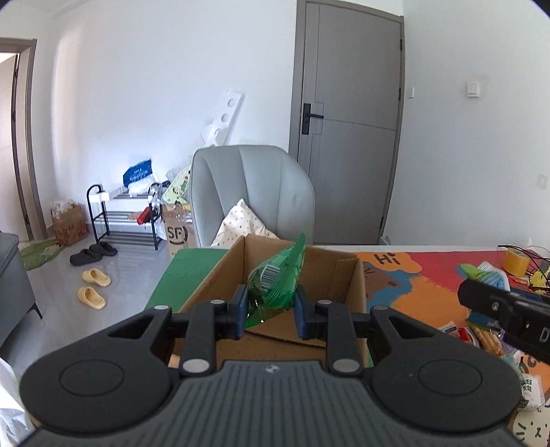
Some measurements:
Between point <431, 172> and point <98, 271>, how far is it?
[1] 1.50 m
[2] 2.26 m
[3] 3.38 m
2
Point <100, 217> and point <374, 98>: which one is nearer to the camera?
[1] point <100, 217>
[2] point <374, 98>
2
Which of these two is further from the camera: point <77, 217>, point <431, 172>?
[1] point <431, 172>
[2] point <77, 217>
2
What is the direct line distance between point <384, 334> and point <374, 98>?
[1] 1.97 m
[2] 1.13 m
1
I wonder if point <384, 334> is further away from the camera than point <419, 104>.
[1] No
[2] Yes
1
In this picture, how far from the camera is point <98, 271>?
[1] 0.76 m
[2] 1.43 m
2
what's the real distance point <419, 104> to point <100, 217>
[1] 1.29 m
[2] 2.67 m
2
